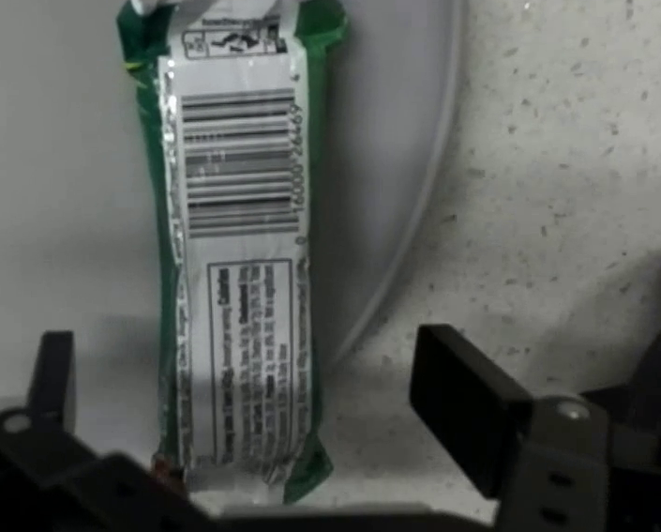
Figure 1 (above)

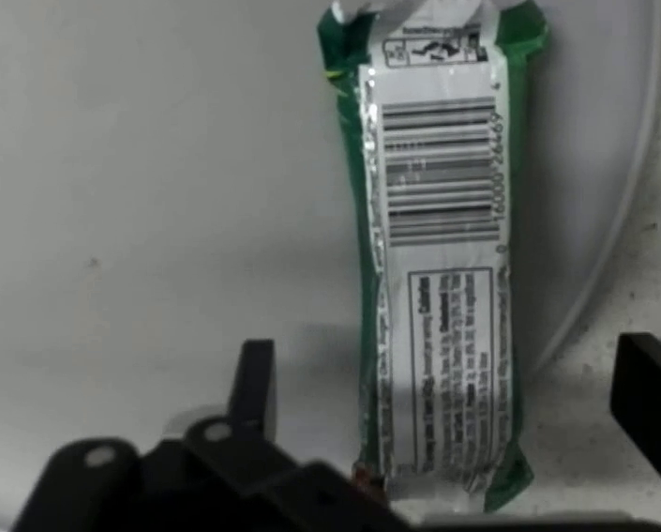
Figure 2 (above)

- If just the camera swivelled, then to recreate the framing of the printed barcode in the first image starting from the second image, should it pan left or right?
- right
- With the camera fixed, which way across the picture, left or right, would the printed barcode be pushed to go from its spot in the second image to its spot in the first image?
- left
